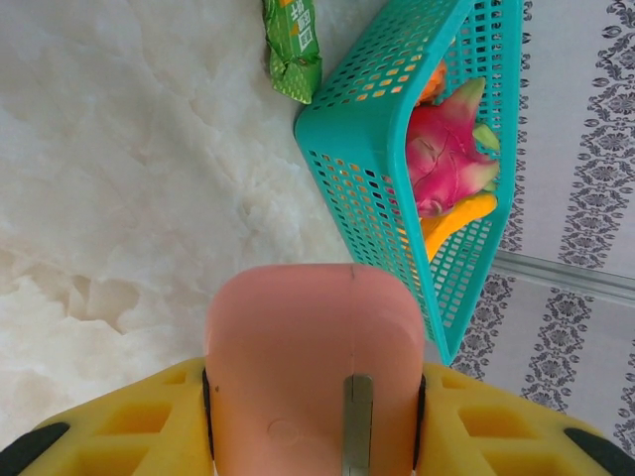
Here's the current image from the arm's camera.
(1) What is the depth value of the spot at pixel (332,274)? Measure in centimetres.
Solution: Maybe 7.6 cm.
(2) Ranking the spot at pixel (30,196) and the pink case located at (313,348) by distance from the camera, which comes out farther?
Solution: I think the spot at pixel (30,196).
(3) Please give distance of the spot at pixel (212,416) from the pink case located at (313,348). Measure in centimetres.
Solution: The distance is about 2.6 cm.
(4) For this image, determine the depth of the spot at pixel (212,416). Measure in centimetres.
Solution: Looks like 7.6 cm.
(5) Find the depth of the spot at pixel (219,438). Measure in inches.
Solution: 3.0 in or so.
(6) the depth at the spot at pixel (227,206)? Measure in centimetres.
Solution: Approximately 26.0 cm.
